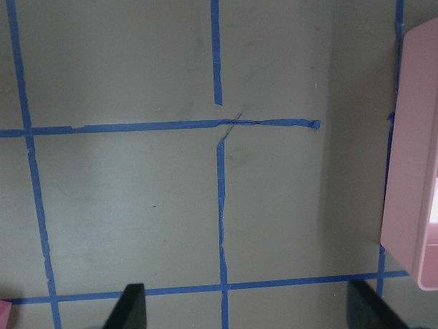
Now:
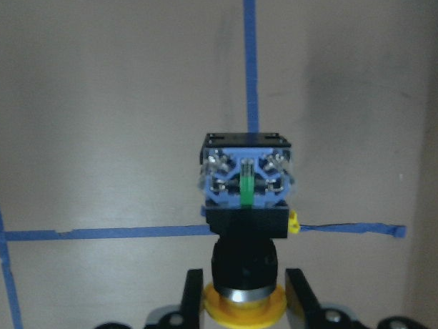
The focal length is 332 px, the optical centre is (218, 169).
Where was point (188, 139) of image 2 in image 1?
[170, 57]
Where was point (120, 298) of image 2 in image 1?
[120, 179]
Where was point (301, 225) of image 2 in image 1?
[250, 121]
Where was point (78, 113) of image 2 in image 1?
[90, 36]
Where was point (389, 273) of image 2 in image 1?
[310, 156]
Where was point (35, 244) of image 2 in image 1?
[55, 137]
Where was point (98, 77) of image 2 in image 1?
[105, 10]
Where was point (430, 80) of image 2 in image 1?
[332, 18]
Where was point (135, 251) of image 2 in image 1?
[131, 141]
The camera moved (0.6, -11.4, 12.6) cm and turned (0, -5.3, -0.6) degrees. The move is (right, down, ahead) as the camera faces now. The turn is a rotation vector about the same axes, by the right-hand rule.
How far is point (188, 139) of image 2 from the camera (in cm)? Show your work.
Same point in image 1: (170, 57)
Lens distortion: small
Corrected for the turn = (170, 57) rotated by (0, 5.3, 0.6) degrees = (202, 58)
Disparity in y = 58 - 139 = -81 px
Pixels from centre = 58 - 169 = -111 px
Depth = (focal length × move down - pixels from centre × move ahead) / disparity = (332 × (-11.4) - (-111) × 12.6) / (-81) = (-3784.8 - (-1398.6)) / (-81) = -2386.2 / (-81) = 29.5 cm
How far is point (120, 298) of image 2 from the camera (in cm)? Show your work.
Same point in image 1: (120, 179)
Lens distortion: small
Corrected for the turn = (120, 179) rotated by (0, 5.3, 0.6) degrees = (152, 178)
Disparity in y = 178 - 298 = -120 px
Pixels from centre = 178 - 169 = 9 px
Depth = (focal length × move down - pixels from centre × move ahead) / disparity = (332 × (-11.4) - 9 × 12.6) / (-120) = (-3784.8 - 113.4) / (-120) = -3898.2 / (-120) = 32.5 cm
